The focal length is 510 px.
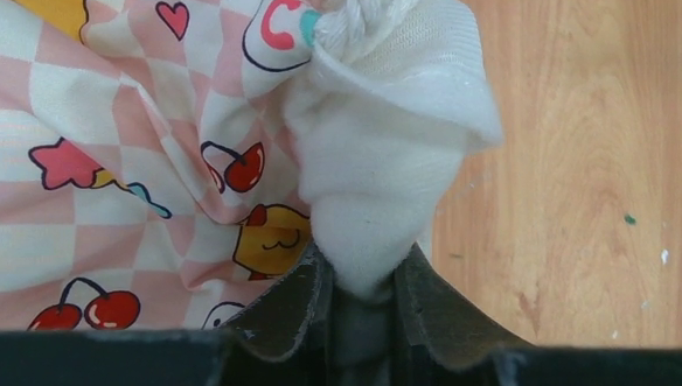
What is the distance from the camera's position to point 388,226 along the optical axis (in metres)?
0.10

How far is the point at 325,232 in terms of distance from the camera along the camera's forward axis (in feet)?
0.36

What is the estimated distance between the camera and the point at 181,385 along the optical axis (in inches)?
1.29

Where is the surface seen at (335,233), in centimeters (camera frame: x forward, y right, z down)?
(10.7, -0.1, 0.9)

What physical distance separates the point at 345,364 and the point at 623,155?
0.20 meters

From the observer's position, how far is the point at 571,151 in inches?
9.56

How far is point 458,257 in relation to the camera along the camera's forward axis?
256mm

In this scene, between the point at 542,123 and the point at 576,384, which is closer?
the point at 576,384

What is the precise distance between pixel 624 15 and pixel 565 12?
0.091 feet

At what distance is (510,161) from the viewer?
0.812ft

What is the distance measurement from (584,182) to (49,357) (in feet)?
0.83

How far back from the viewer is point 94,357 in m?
0.03

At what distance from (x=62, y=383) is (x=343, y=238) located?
0.08 m

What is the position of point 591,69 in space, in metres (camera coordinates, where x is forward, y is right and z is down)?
(0.237, 0.123, -0.061)

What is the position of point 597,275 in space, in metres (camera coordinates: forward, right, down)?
(0.248, 0.129, 0.042)

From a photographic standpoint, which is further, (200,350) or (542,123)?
(542,123)

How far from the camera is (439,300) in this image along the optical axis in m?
0.09

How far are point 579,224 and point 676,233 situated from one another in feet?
0.16

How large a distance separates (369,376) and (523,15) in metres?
0.20

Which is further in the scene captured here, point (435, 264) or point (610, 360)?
point (435, 264)

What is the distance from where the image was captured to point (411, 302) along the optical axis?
0.09 metres
